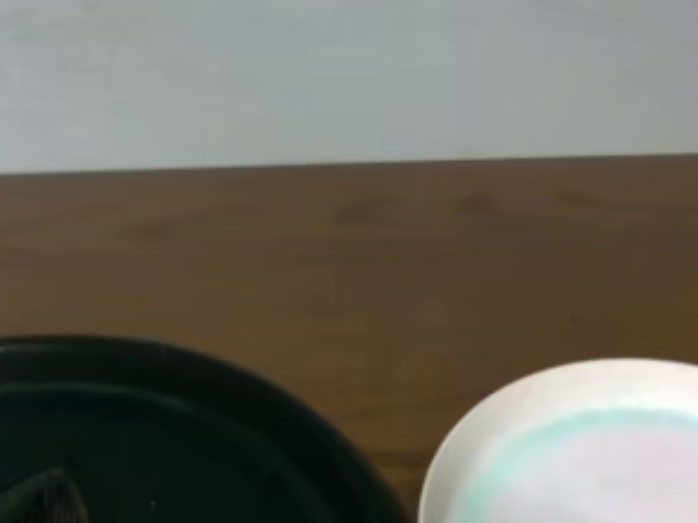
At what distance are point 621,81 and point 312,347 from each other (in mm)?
340

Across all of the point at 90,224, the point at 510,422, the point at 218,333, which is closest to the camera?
the point at 510,422

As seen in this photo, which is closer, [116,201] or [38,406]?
[38,406]

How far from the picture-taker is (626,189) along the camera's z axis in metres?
0.567

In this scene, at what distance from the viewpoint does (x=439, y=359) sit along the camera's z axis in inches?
15.83

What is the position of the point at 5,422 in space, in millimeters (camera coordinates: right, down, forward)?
(-157, 75, 377)

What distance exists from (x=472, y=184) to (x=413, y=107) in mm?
76

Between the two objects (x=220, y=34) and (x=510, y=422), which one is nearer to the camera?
(x=510, y=422)

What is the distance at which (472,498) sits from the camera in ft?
0.998

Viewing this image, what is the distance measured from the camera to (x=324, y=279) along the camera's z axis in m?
0.475

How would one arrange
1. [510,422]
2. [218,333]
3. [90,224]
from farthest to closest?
1. [90,224]
2. [218,333]
3. [510,422]

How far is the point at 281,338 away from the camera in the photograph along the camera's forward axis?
42.7cm

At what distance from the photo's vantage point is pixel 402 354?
1.339ft

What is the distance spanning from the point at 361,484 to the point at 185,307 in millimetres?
188

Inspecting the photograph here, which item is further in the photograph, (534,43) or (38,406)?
(534,43)

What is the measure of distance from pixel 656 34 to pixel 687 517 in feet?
1.298

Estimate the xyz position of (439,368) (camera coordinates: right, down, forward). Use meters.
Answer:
(0.048, 0.056, 0.396)

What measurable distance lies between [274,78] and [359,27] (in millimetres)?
75

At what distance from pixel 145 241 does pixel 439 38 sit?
256 millimetres

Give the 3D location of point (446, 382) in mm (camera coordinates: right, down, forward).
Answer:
(50, 61, 385)

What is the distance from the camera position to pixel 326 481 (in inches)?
12.69

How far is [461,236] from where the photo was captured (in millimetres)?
515

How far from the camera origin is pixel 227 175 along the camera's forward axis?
0.613 m
